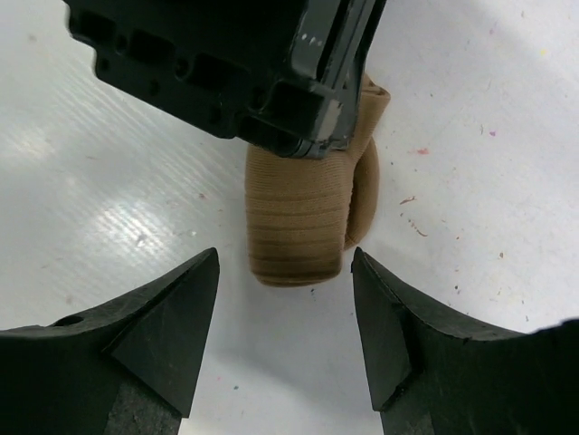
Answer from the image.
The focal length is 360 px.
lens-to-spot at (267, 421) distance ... 185 mm
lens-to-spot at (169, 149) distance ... 175 mm
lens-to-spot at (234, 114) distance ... 74 mm
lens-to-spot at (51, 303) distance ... 171 mm
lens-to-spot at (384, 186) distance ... 188 mm
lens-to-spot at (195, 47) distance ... 70 mm
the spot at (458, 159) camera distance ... 191 mm
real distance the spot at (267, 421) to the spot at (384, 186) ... 138 mm
